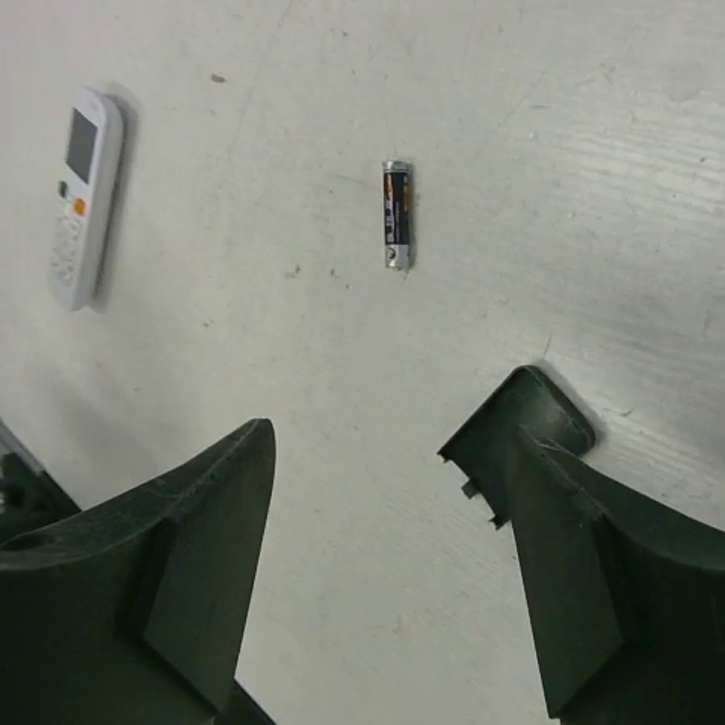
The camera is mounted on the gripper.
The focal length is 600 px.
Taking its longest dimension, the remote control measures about 14.3 centimetres.
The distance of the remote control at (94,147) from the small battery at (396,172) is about 22.5 centimetres.
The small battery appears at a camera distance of 23.5 centimetres.
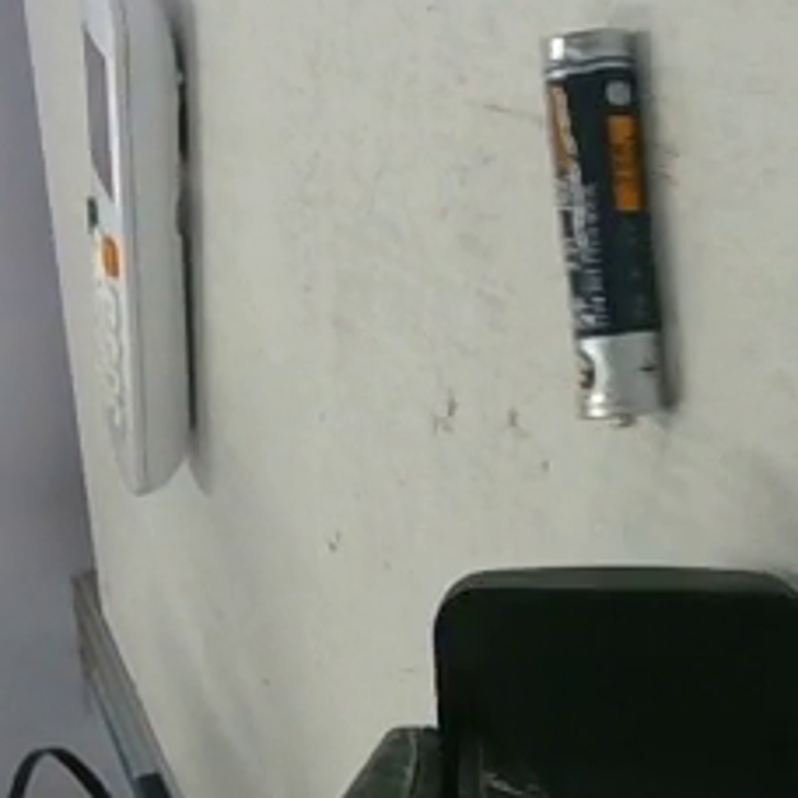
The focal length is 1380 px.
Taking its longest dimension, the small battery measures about 4.2 centimetres.
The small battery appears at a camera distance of 15.0 centimetres.
